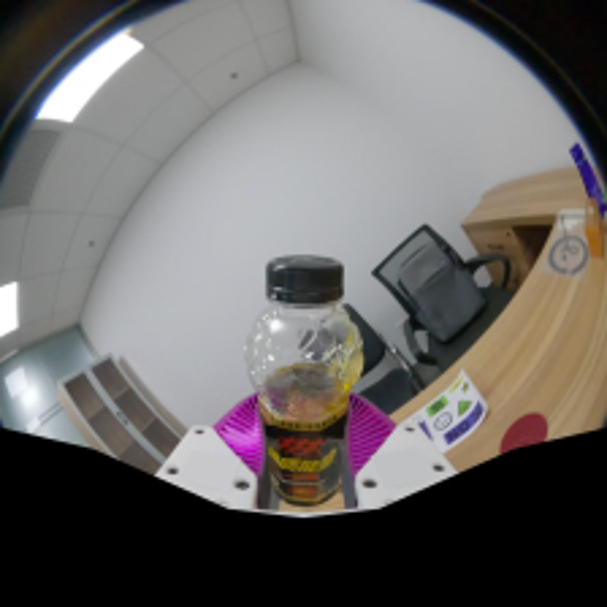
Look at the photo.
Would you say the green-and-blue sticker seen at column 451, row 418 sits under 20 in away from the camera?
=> yes
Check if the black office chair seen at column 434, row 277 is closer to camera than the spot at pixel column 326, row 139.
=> yes
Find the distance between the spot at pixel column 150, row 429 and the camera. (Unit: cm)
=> 157.5 cm
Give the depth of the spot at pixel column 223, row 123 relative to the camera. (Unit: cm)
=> 135.8 cm
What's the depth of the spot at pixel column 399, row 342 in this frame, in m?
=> 1.537 m
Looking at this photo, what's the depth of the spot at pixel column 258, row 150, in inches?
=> 54.6 in
